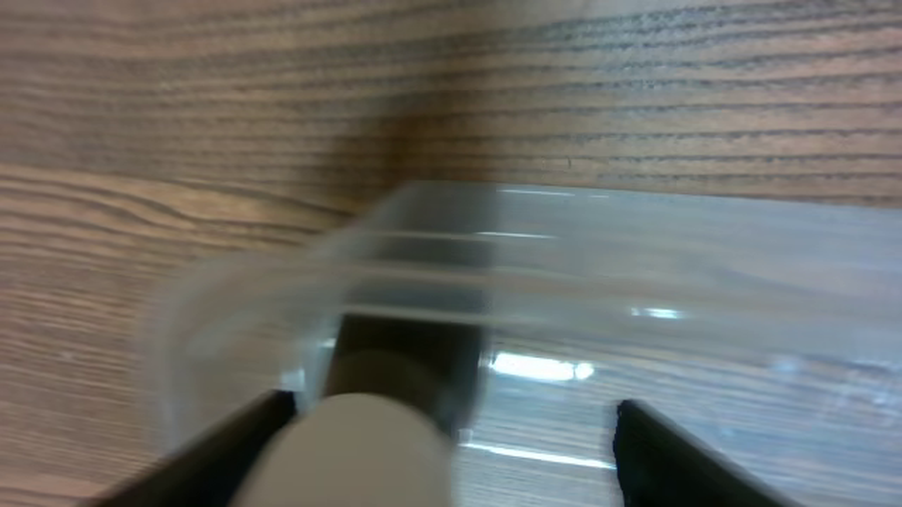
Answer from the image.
Operator: side-to-side offset of the container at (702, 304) from fingertips
Give it in m. Number only. Count left as positive.
Robot: -0.088
Operator: How far does the hand need to go straight ahead to be even with the container, in m? Number only.
Robot: 0.065
